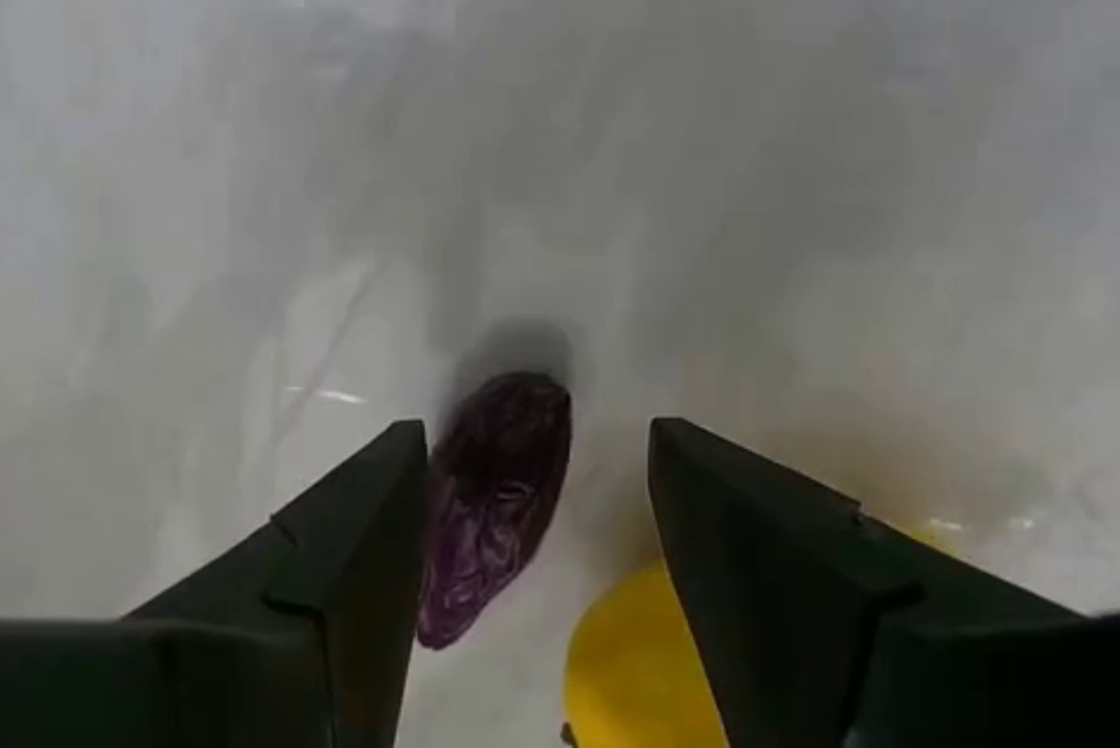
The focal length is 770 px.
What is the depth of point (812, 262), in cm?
11.1
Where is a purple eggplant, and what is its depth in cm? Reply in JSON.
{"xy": [506, 442], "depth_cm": 11.4}
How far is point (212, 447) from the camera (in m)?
0.14
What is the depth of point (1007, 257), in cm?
10.8
